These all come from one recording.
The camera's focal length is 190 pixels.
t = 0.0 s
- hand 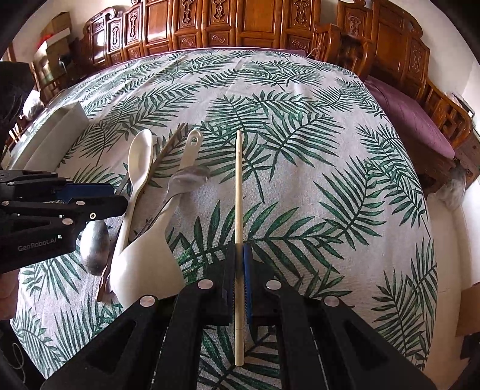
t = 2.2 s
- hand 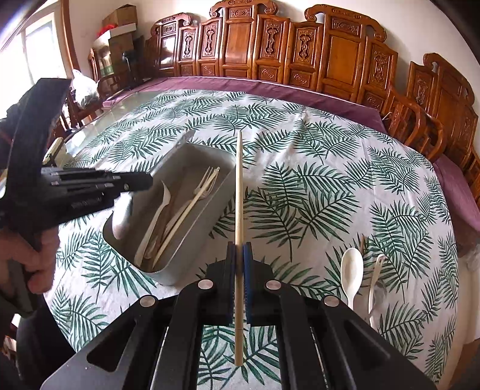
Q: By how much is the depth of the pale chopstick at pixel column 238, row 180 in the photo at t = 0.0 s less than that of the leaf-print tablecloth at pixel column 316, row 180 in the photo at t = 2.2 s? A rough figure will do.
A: 0.16 m.
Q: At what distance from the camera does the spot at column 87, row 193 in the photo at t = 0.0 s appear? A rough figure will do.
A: Roughly 0.12 m.
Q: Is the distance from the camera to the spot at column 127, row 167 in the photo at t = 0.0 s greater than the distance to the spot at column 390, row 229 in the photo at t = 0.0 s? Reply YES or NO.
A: YES.
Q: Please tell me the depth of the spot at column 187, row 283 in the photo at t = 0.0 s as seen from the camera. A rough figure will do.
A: Roughly 0.11 m.
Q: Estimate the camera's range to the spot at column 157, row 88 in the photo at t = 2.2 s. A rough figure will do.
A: Roughly 1.11 m.
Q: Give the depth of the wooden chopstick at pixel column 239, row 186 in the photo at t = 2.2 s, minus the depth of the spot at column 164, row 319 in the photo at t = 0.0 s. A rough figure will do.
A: 0.09 m.
